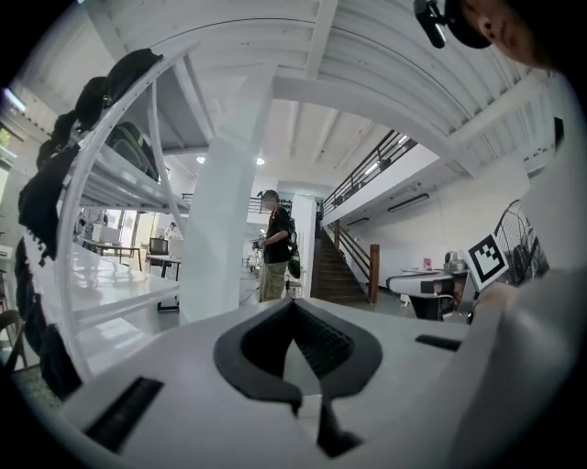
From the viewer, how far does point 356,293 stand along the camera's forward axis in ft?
9.07

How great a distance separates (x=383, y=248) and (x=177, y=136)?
501.1cm

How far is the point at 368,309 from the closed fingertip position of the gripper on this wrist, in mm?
2837

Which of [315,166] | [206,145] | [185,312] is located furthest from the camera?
[315,166]

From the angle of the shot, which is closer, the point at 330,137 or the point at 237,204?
the point at 237,204

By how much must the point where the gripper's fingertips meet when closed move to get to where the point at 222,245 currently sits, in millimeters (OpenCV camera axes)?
(-285, 5, 406)

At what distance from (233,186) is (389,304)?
3350 millimetres

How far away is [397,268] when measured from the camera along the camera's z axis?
323.4 centimetres

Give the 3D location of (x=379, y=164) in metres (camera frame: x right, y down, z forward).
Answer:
(2.095, -1.608, 2.787)

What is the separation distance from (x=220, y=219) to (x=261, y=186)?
6.59m

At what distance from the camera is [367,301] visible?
258.7 cm

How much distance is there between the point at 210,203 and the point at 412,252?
417.2 cm

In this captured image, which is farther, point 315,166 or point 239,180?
point 315,166

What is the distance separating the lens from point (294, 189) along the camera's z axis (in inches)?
274.36

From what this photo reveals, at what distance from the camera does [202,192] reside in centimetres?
53.7

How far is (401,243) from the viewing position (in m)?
3.23

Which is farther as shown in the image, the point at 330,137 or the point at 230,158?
the point at 330,137

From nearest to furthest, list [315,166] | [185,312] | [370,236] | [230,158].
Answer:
[185,312], [230,158], [370,236], [315,166]

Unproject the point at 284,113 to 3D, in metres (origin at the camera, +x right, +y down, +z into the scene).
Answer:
(-0.250, -4.305, 4.092)

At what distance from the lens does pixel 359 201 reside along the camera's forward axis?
3512 mm

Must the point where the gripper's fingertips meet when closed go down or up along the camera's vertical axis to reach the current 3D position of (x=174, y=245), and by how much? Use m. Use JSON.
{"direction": "down", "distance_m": 0.131}

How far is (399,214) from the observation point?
333.0 centimetres

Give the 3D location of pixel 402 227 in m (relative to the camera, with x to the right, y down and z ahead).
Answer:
(3.059, -0.103, 3.222)

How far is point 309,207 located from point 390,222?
108.75 inches

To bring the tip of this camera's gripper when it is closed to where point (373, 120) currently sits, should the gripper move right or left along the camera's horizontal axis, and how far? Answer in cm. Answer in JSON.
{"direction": "right", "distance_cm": 83.4}

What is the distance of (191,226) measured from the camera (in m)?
0.51

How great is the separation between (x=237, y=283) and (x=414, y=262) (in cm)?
396.9
